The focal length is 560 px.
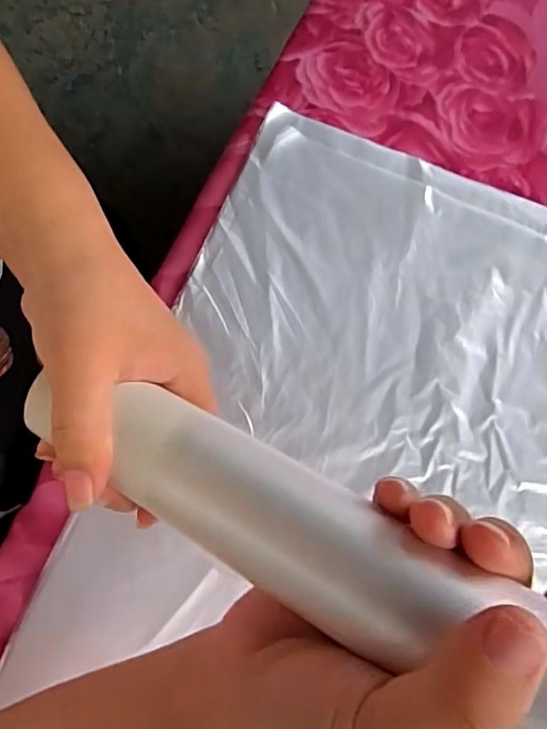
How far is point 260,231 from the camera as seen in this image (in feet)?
1.127

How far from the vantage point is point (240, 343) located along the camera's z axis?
12.94 inches

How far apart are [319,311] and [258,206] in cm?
7.9

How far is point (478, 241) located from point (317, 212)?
10.3cm

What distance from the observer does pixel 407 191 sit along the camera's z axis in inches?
13.90

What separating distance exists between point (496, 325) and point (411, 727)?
24.5 cm

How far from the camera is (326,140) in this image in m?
0.356

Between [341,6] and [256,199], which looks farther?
[341,6]

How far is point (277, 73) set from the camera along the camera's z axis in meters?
0.372

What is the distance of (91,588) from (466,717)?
204mm

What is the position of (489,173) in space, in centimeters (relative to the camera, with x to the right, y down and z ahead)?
(14.4, -13.5, 36.7)

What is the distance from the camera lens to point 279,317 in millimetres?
335

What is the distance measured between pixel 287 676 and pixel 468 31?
1.382ft

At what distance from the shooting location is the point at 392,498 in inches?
7.39

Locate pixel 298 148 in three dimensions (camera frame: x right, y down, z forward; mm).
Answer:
(15, -150, 351)

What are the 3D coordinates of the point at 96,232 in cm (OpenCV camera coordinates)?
(-7.4, -5.8, 21.8)

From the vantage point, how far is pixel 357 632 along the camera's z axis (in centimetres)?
18.5

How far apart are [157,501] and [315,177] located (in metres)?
0.233

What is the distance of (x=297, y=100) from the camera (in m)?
0.364
